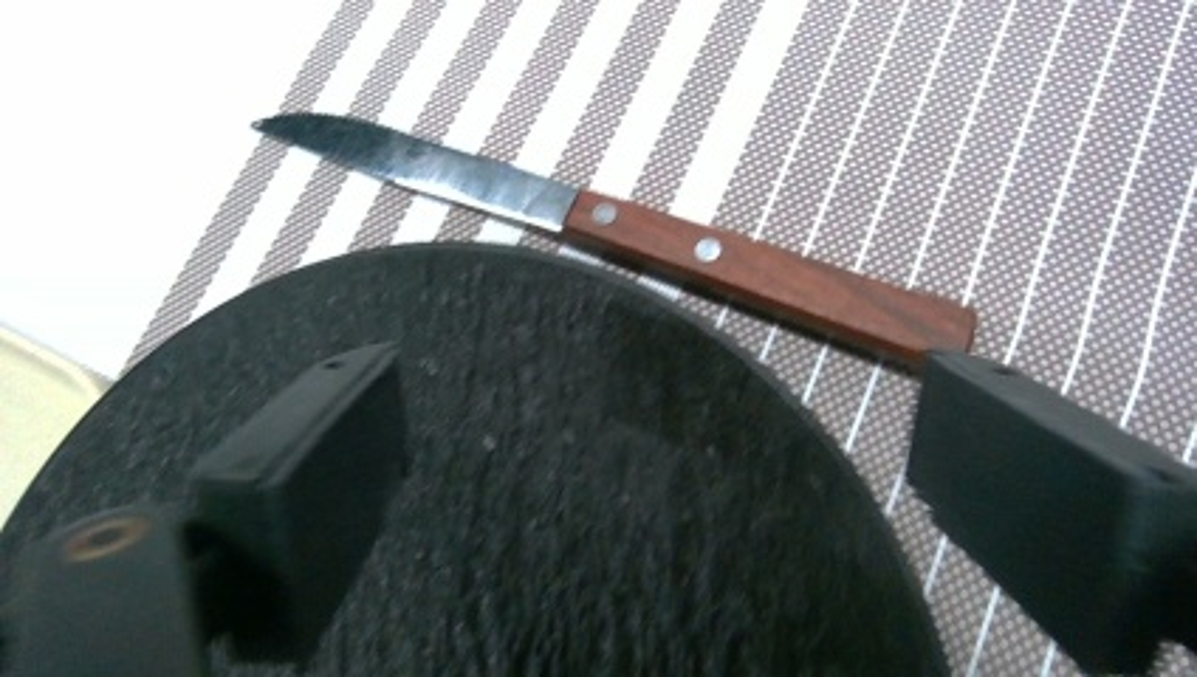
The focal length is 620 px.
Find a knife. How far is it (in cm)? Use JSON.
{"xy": [887, 320], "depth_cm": 13.6}
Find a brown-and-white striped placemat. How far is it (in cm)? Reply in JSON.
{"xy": [941, 142], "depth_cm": 15.6}
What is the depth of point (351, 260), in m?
0.143
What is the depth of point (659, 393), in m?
0.132
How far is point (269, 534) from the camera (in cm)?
6.2
